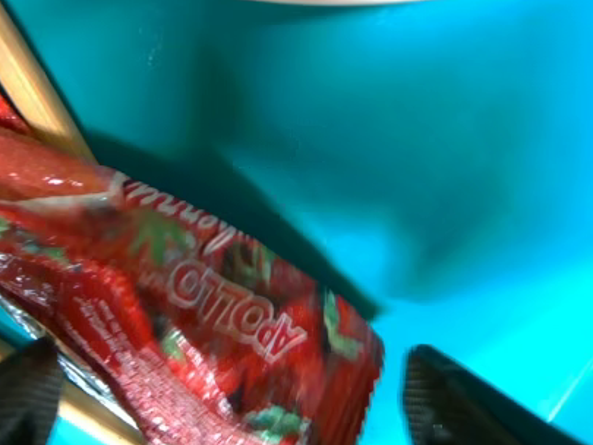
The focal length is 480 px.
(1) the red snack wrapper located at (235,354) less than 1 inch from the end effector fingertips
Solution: yes
